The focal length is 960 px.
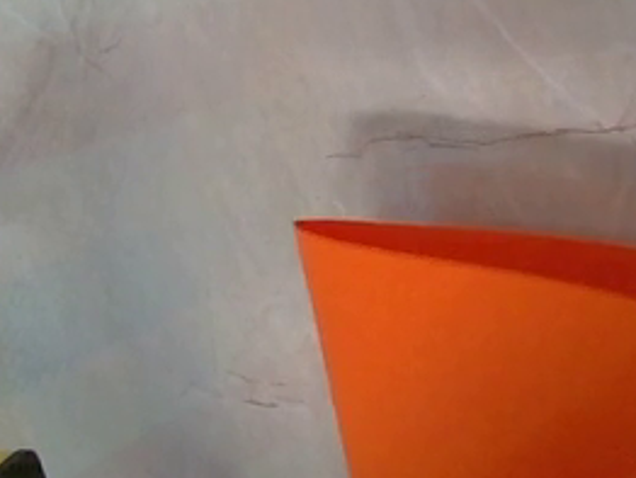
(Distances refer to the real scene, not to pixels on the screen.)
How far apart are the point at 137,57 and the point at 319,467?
74mm

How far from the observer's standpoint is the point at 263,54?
135 millimetres

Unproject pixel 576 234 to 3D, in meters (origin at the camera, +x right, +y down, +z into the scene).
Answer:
(0.029, -0.001, 0.104)

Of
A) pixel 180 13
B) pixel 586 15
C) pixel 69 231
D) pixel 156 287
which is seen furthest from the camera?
pixel 69 231

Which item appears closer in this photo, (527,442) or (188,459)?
(527,442)

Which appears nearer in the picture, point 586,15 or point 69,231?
point 586,15

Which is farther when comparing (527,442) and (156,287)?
(156,287)

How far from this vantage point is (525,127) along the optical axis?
0.104m

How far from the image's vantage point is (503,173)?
109mm

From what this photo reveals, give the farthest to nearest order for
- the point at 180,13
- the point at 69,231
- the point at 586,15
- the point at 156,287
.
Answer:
the point at 69,231
the point at 156,287
the point at 180,13
the point at 586,15

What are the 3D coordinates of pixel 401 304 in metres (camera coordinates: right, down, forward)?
(0.009, 0.007, 0.103)

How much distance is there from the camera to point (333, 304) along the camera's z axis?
4.34 inches

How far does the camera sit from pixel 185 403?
0.622ft

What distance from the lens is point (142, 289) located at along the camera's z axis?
7.36 inches

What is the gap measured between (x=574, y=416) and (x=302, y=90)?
0.060 meters

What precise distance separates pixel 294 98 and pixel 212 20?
20mm

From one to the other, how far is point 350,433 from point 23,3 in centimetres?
11.3

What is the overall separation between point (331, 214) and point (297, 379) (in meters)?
0.034

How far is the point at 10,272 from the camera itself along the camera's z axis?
23.5 centimetres

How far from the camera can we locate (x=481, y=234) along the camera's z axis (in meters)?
0.099

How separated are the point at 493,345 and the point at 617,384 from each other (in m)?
0.013

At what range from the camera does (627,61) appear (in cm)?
9.2

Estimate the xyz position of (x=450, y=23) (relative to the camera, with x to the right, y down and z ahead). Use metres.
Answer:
(0.015, -0.025, 0.107)
